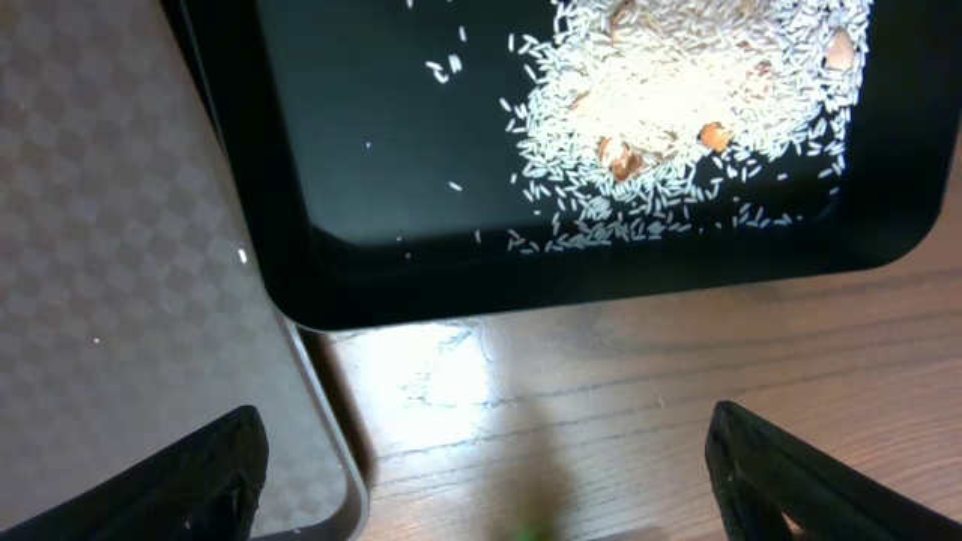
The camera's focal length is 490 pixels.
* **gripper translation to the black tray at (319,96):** left 7 cm / up 5 cm / forward 15 cm
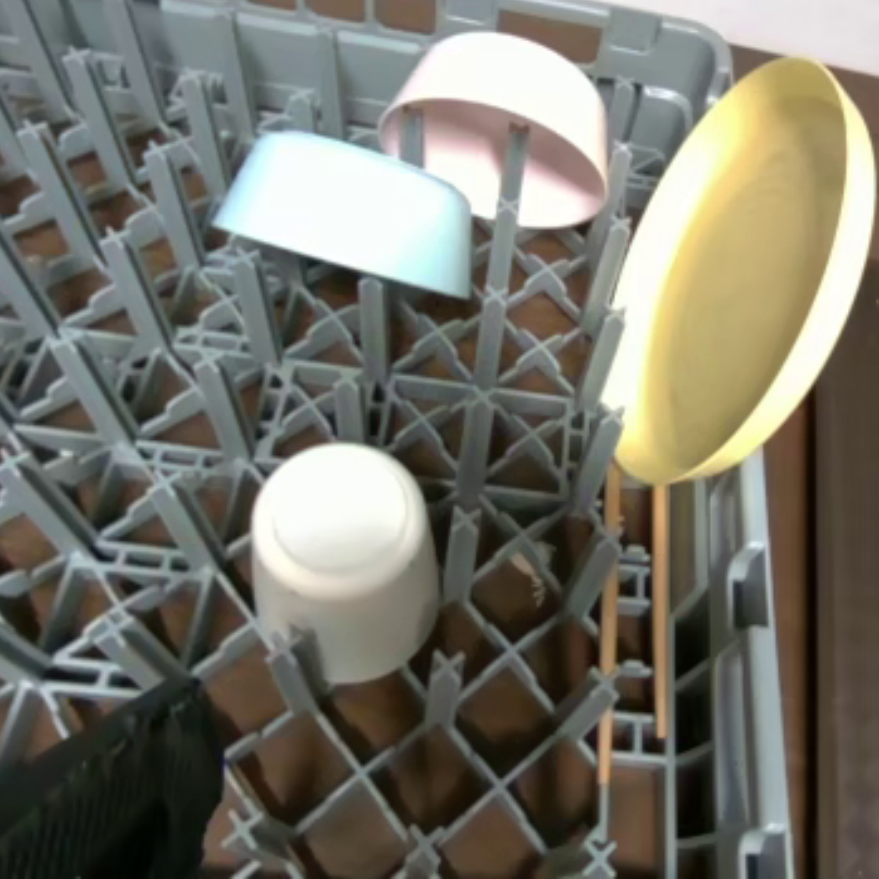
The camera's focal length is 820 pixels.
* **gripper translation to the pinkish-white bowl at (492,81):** left 3 cm / up 5 cm / forward 32 cm
